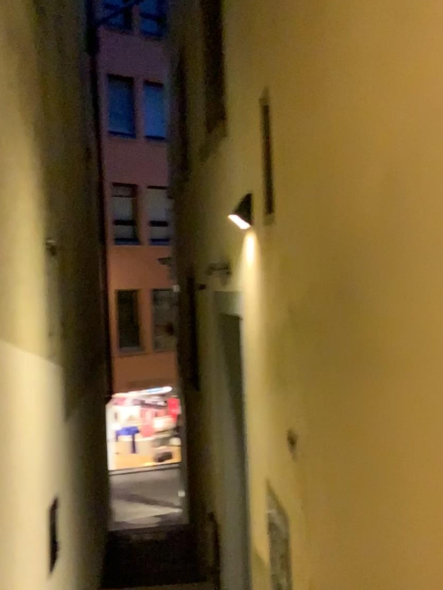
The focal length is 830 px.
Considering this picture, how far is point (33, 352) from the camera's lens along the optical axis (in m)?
4.65

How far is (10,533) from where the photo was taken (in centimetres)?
379

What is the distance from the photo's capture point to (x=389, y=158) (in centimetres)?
204

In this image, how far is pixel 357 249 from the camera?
2285mm

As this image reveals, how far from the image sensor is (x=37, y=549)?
4.37 m

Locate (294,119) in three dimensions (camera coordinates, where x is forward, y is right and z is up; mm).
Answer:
(2982, 262, 632)

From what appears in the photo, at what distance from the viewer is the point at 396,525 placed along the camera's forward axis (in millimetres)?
2125

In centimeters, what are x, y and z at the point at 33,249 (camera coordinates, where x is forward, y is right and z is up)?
(489, -109, 26)

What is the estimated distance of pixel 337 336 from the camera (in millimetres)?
2815

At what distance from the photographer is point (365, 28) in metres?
2.16

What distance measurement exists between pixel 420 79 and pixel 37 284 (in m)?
3.55

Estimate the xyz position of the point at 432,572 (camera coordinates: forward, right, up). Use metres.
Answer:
(1.83, 0.47, -0.62)

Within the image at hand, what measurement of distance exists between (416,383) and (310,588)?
1.63m

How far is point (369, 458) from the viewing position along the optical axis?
7.57 ft

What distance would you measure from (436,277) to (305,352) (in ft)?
4.70
